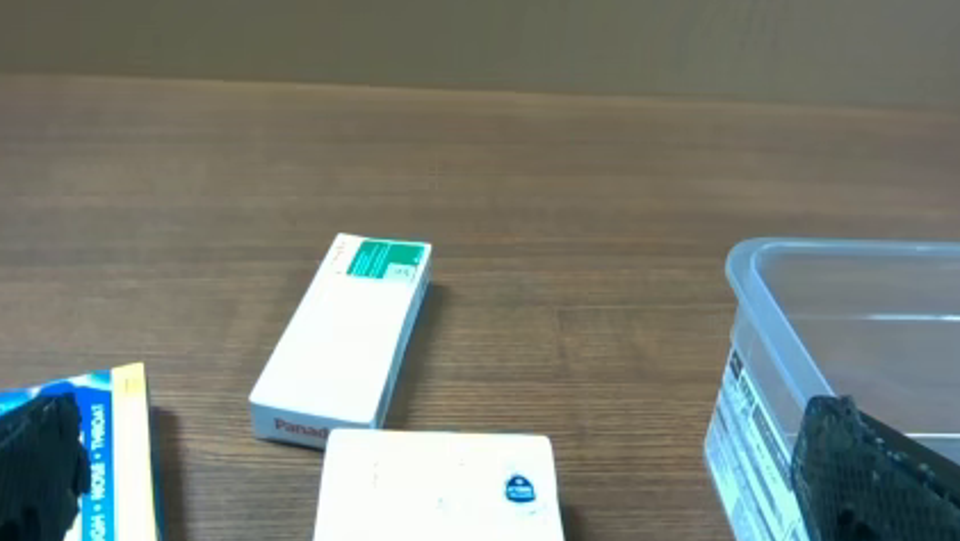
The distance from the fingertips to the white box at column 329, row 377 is 21.6 centimetres.
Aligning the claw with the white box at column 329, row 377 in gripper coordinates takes 4.6 centimetres to the left and 13.5 centimetres down.
